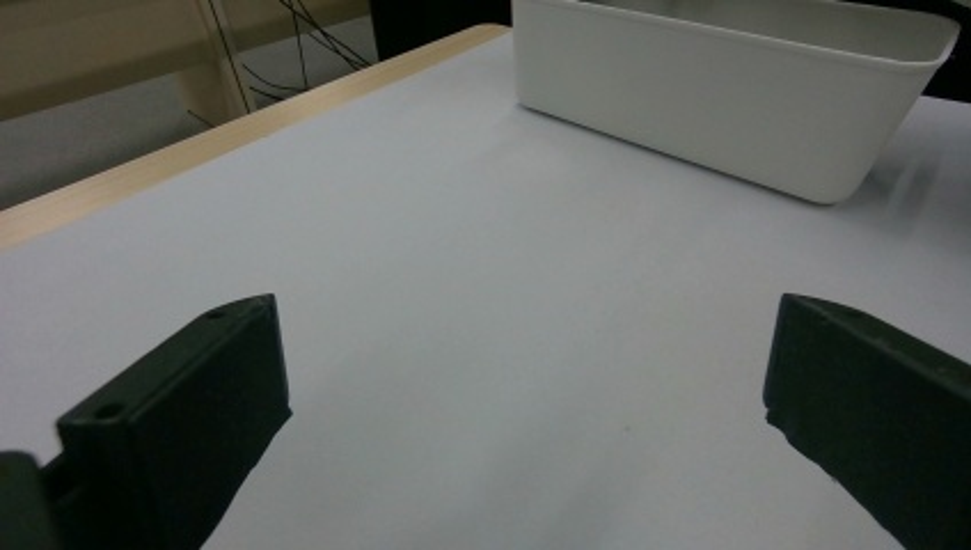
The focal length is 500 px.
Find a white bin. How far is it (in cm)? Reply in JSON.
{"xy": [766, 88], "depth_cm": 29.9}
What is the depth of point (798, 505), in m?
0.186
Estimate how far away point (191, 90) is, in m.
1.754
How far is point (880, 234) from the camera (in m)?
0.306
